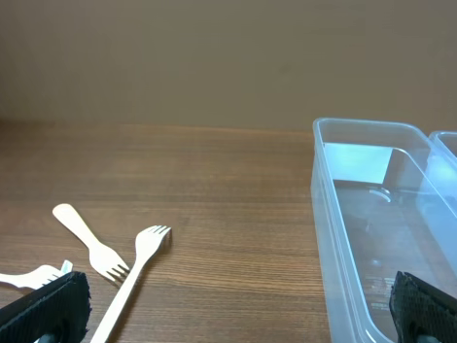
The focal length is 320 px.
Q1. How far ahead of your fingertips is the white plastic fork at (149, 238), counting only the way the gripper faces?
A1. 7.8 inches

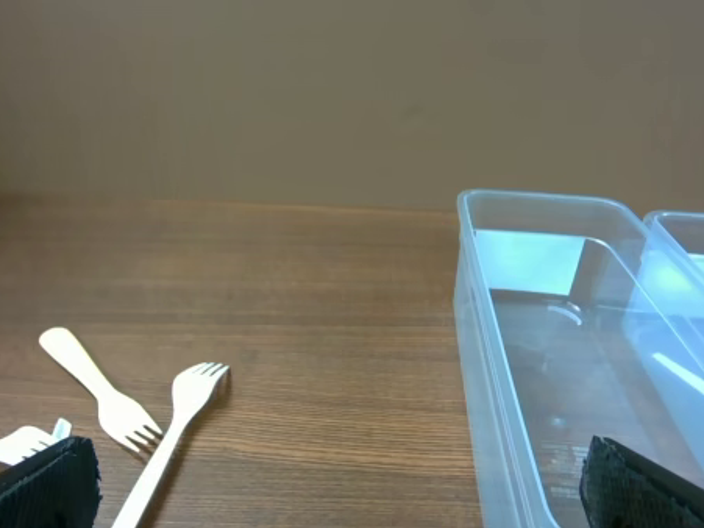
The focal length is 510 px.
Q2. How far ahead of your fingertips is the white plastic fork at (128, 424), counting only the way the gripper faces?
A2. 6.7 inches

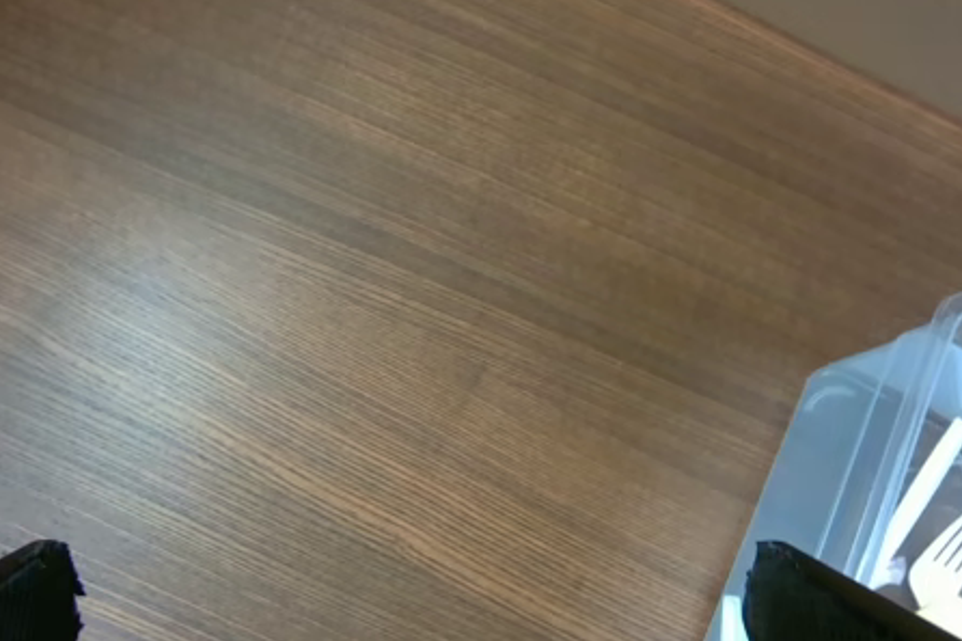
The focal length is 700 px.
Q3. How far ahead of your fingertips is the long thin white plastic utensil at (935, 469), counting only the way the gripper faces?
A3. 8.6 inches

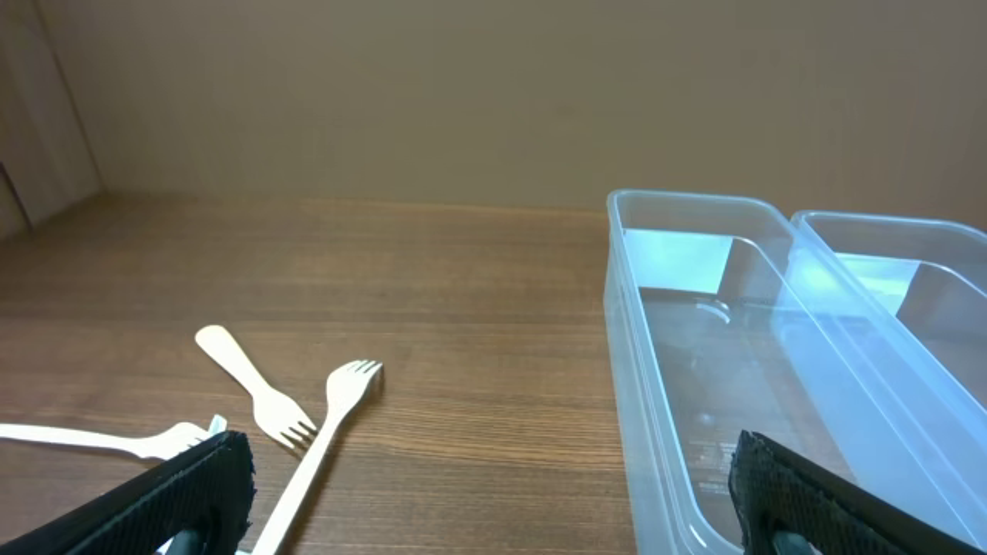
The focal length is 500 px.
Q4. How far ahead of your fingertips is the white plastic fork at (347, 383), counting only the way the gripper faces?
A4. 7.7 inches

